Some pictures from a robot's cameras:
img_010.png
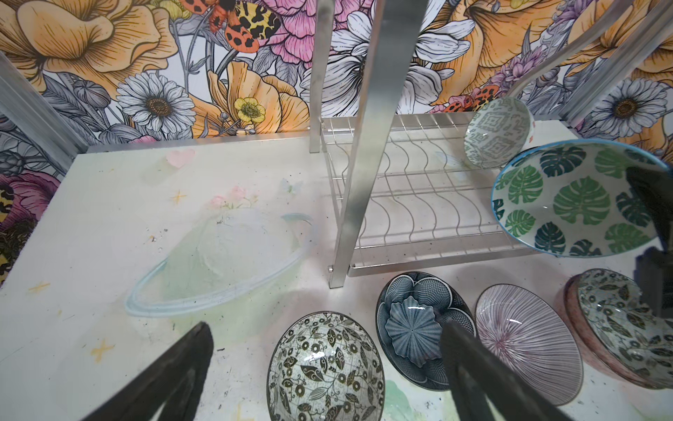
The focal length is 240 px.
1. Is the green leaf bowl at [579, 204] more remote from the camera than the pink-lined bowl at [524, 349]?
no
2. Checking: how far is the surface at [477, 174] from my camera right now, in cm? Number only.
48.2
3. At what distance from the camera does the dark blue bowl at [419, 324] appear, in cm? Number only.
31.0
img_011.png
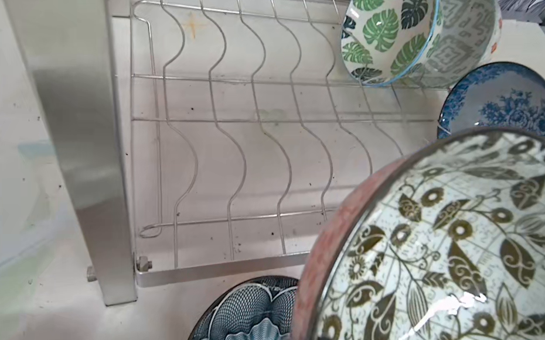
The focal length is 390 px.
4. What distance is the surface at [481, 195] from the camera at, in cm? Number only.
13.8
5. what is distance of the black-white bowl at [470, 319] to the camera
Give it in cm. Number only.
15.3
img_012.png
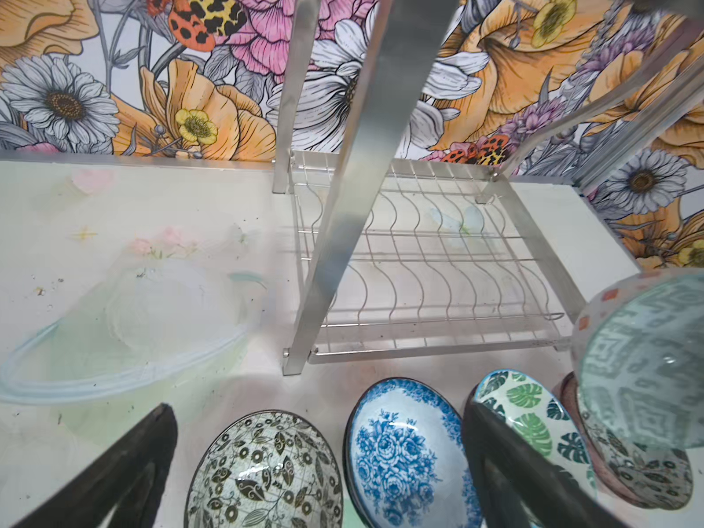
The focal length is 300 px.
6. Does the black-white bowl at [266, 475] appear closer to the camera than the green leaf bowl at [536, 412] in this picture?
yes
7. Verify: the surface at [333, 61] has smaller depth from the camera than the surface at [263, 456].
no
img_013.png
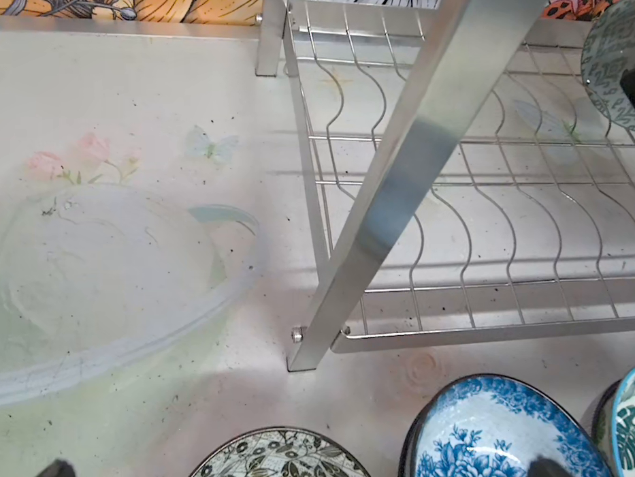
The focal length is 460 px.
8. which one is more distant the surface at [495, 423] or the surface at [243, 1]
surface at [243, 1]
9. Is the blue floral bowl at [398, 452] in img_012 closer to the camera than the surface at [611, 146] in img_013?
yes
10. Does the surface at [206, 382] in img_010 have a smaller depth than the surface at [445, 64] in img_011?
yes
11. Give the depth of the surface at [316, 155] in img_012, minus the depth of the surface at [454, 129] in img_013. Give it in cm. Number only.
33.1
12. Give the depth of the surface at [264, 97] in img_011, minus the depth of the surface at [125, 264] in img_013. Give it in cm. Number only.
7.7
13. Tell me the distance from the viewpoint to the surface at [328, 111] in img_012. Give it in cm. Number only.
47.1
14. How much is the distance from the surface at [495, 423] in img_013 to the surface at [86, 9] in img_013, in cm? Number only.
49.3
